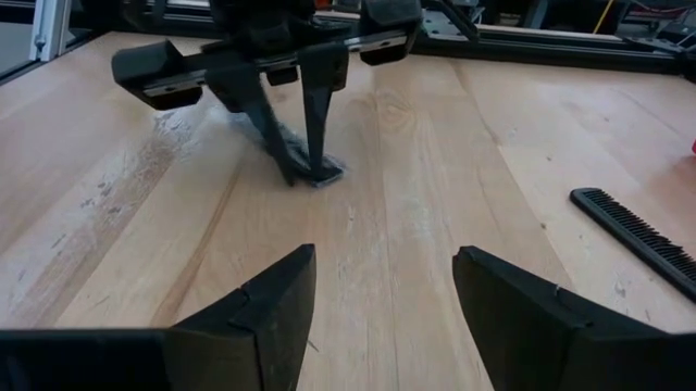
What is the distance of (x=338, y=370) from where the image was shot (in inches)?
5.44

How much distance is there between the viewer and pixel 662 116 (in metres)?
0.348

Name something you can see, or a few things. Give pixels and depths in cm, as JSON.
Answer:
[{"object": "small silvery sachet", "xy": [325, 172], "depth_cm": 23.7}]

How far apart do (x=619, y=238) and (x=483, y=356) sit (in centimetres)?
16.9

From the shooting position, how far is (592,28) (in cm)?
169.1

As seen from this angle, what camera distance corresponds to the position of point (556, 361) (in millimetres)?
62

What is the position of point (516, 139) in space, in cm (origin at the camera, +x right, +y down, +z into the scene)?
(13.5, -4.9, 29.1)

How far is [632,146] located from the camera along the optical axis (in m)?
0.297

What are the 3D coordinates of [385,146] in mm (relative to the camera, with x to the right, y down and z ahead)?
(25, -41, 270)

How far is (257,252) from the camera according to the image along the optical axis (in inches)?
7.13

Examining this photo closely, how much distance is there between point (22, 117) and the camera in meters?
0.265

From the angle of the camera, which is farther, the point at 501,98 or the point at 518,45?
the point at 518,45

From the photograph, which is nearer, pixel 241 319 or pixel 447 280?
pixel 241 319

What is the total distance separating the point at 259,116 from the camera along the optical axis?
21.5 cm

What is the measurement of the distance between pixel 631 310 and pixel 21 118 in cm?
40.9

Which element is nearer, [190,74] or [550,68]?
[190,74]

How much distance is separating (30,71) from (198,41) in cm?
16.5

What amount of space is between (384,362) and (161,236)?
0.421 feet
